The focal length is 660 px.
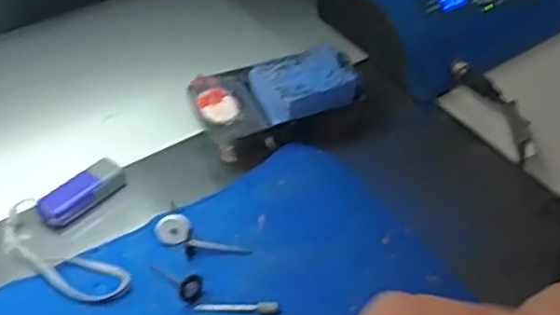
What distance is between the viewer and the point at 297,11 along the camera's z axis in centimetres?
66.5

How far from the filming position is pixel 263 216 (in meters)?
0.458

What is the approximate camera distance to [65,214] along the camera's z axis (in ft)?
1.507

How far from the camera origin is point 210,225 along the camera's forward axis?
1.506 feet

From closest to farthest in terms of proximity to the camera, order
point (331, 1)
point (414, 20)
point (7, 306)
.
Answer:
point (7, 306), point (414, 20), point (331, 1)

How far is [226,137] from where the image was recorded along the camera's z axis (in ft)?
1.604

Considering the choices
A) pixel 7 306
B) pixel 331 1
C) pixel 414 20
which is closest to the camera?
pixel 7 306

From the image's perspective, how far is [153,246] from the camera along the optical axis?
0.447 m

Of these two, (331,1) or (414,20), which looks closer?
(414,20)

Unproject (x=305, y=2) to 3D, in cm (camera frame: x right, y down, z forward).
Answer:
(2.7, -14.8, 66.7)

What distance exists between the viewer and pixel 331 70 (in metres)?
0.528

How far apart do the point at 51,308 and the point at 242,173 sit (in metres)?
0.175

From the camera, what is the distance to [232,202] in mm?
477

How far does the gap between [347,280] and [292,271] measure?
1.41 inches

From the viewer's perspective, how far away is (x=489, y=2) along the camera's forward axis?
564 millimetres

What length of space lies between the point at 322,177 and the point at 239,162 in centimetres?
7.3

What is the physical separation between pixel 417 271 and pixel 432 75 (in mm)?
204

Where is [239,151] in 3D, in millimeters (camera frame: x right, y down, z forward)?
(-29, -3, 511)

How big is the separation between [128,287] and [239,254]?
2.84 inches

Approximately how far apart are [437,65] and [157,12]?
1.065 feet

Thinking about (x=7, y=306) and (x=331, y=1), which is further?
(x=331, y=1)

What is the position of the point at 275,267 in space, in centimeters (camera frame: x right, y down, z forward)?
(-0.3, 7.1, 42.4)
